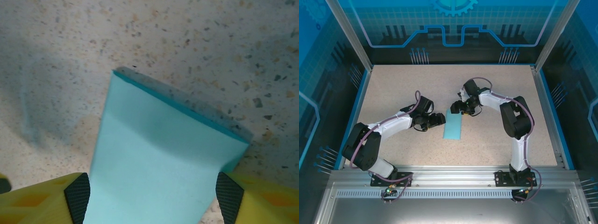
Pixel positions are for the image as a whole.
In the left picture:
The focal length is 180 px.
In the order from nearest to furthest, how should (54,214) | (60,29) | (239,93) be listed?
(54,214)
(239,93)
(60,29)

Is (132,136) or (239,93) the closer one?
(239,93)

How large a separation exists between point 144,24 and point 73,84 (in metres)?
0.081

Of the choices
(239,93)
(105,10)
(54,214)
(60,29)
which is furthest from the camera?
(60,29)

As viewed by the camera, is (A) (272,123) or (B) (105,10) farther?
(B) (105,10)

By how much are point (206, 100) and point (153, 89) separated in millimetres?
32

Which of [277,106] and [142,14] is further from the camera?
[142,14]

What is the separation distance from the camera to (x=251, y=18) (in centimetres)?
7.6

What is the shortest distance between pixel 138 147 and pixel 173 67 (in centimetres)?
5.8

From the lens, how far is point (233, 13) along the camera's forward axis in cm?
7.9

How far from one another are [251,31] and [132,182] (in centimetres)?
11.8

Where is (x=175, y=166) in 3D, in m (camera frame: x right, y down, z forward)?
(0.015, 0.032, 0.110)

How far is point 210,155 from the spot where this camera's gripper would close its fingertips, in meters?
0.033

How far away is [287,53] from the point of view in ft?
0.238

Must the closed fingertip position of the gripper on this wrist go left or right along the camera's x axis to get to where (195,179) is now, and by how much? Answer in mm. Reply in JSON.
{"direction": "right", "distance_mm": 24}

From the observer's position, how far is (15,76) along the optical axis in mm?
205

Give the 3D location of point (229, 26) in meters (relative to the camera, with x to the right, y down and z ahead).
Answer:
(0.036, -0.040, 0.081)

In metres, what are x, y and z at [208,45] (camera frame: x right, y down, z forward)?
(0.028, -0.033, 0.088)

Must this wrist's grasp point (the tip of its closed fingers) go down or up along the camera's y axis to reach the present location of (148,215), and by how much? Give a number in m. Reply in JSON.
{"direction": "down", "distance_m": 0.040}

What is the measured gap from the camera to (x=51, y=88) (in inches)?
6.70

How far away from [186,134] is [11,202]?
8.1cm

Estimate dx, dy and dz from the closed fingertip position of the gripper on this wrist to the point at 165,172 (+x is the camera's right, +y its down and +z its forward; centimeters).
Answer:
(0.8, 0.3, 2.3)

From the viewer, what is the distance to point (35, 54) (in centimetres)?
17.3

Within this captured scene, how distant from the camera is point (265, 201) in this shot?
6.1 centimetres

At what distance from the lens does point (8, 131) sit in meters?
0.253

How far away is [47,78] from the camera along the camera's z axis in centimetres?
17.0

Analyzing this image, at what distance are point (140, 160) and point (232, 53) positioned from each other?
0.085 metres
